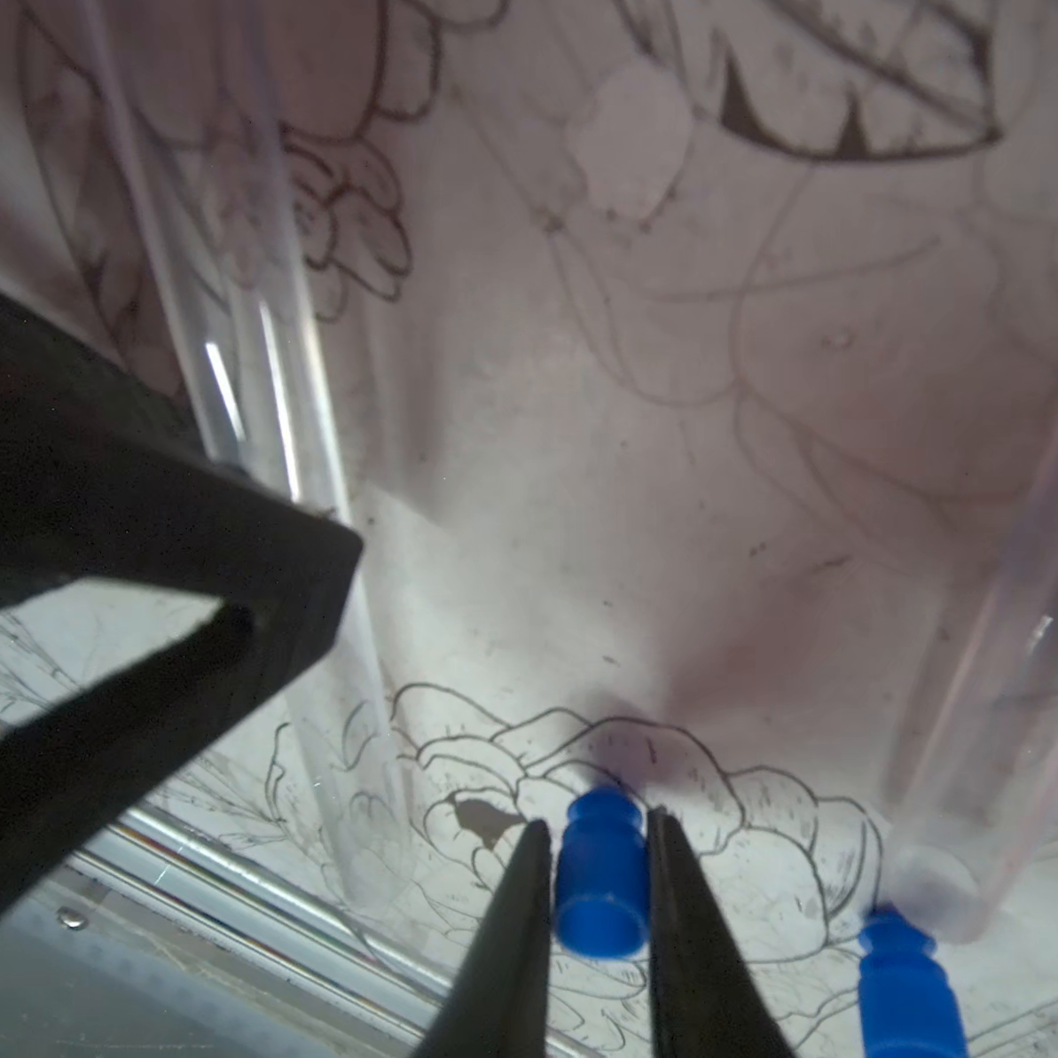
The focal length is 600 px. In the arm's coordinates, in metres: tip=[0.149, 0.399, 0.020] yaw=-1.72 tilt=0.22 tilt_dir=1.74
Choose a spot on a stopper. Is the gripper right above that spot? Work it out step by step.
Stopper: at (598, 871)
Going straight down, the gripper lands at: (603, 856)
Error right in the image ≈ 0.000 m
Error up in the image ≈ 0.004 m
Image right, in the arm's axes = (cos(yaw), sin(yaw)) = (cos(-1.72), sin(-1.72)) = (-0.149, -0.989)
Image up, in the arm's axes = (-sin(yaw), cos(yaw)) = (0.989, -0.149)
Move = error right × image right + error up × image up = 0.000 × (-0.149, -0.989) + 0.004 × (0.989, -0.149) = (0.004, -0.001) m
Goal = tip + move = (0.149, 0.399) + (0.004, -0.001) = (0.153, 0.398) m
Length of the move = √(0.004² + (-0.001)²) = 0.004 m
Lined up (within 0.02 m)? 0.004 < 0.02, so yes
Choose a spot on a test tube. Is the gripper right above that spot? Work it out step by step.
Test tube: at (241, 362)
Going straight down, the gripper lands at: (603, 856)
Error right in the image ≈ -0.050 m
Error up in the image ≈ 0.068 m
Image right, in the arm's axes = (cos(yaw), sin(yaw)) = (cos(-1.72), sin(-1.72)) = (-0.149, -0.989)
Image up, in the arm's axes = (-sin(yaw), cos(yaw)) = (0.989, -0.149)
Move = error right × image right + error up × image up = -0.050 × (-0.149, -0.989) + 0.068 × (0.989, -0.149) = (0.075, 0.039) m
Goal = tip + move = (0.149, 0.399) + (0.075, 0.039) = (0.224, 0.438) m
Length of the move = √(0.075² + 0.039²) = 0.085 m
Lined up (within 0.02 m)? 0.085 ≥ 0.02, so no
